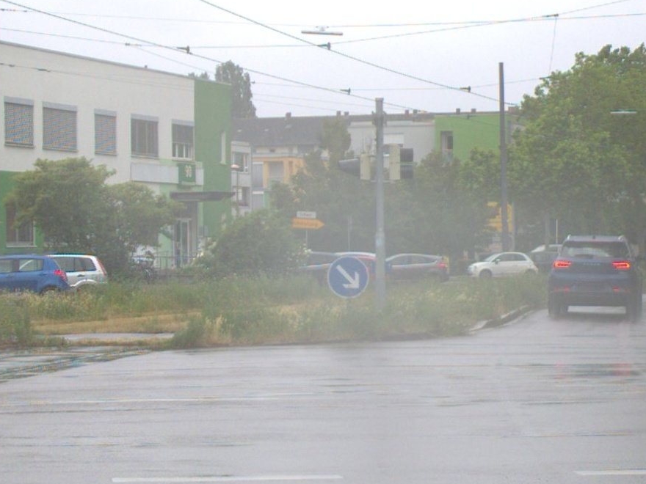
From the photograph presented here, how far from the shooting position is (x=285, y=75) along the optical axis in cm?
3607

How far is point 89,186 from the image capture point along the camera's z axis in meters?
77.6

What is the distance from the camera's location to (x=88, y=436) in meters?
18.6

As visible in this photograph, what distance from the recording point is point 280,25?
36.0 m

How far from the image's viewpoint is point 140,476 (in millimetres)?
15762
